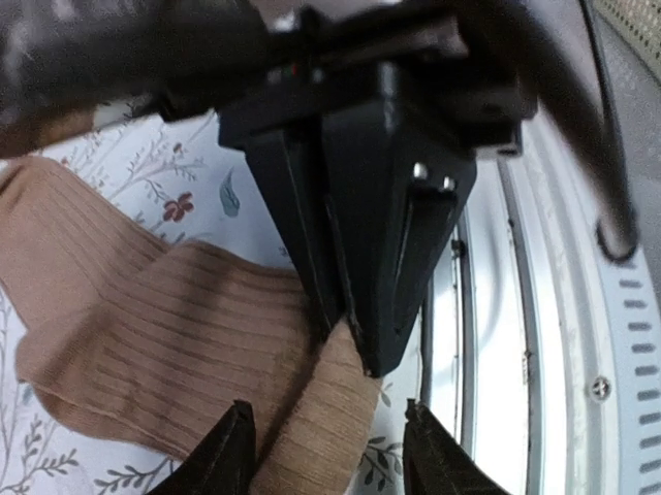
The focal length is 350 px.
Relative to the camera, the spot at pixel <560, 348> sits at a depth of 12 cm.
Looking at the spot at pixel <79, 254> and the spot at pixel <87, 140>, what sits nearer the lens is the spot at pixel <79, 254>.
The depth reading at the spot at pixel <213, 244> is 15 cm.
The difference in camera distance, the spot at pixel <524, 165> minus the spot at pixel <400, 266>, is 7 cm.
